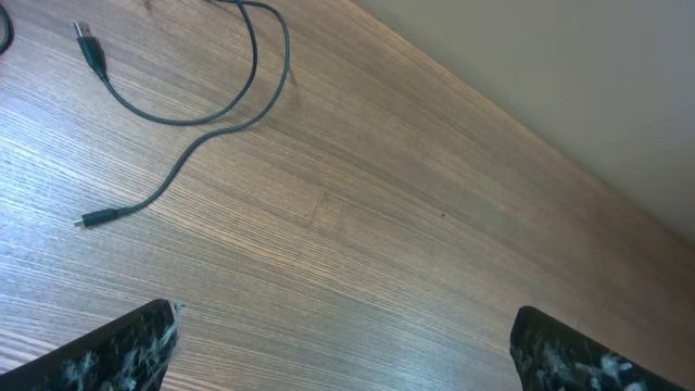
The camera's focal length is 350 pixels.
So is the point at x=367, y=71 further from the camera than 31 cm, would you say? yes
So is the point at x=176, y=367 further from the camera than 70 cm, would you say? no
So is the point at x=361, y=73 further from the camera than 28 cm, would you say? yes
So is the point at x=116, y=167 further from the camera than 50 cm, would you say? no
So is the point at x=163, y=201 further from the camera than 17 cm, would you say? yes
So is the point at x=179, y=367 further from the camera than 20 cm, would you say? yes
